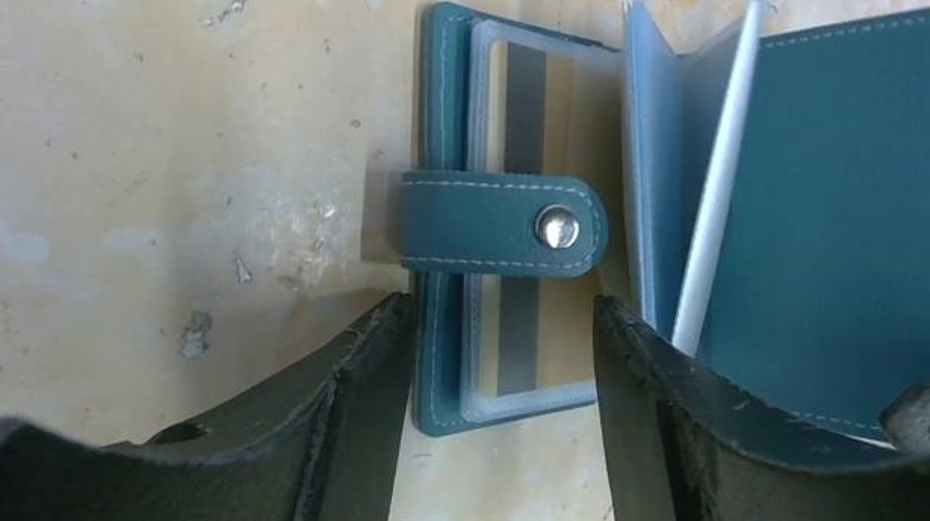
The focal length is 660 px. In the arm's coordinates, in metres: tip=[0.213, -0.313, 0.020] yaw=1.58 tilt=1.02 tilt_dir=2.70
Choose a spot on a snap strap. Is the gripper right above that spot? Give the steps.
Snap strap: pixel (495, 224)
Going straight down, the gripper lands at: (484, 309)
Gap right in the picture ≈ -0.006 m
Gap up in the picture ≈ 0.019 m
Picture right, in the arm's axes = (cos(yaw), sin(yaw)) = (cos(1.58), sin(1.58)) = (-0.009, 1.000)
Picture up, in the arm's axes = (-sin(yaw), cos(yaw)) = (-1.000, -0.009)
Move = gap right * picture right + gap up * picture up = -0.006 * (-0.009, 1.000) + 0.019 * (-1.000, -0.009) = (-0.019, -0.006) m
Goal = tip + move = (0.213, -0.313) + (-0.019, -0.006) = (0.194, -0.319) m
Length of the move = sqrt((-0.019)^2 + (-0.006)^2) = 0.01992 m
Lined up (within 0.02 m)? 0.01992 < 0.02, so yes
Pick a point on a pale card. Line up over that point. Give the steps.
Pale card: pixel (726, 165)
Going straight down, the gripper lands at: (484, 309)
Gap right in the picture ≈ 0.056 m
Gap up in the picture ≈ 0.034 m
Picture right, in the arm's axes = (cos(yaw), sin(yaw)) = (cos(1.58), sin(1.58)) = (-0.009, 1.000)
Picture up, in the arm's axes = (-sin(yaw), cos(yaw)) = (-1.000, -0.009)
Move = gap right * picture right + gap up * picture up = 0.056 * (-0.009, 1.000) + 0.034 * (-1.000, -0.009) = (-0.035, 0.056) m
Goal = tip + move = (0.213, -0.313) + (-0.035, 0.056) = (0.178, -0.257) m
Length of the move = sqrt((-0.035)^2 + 0.056^2) = 0.066 m
Already lined up (within 0.02 m)? 0.066 >= 0.02, so no
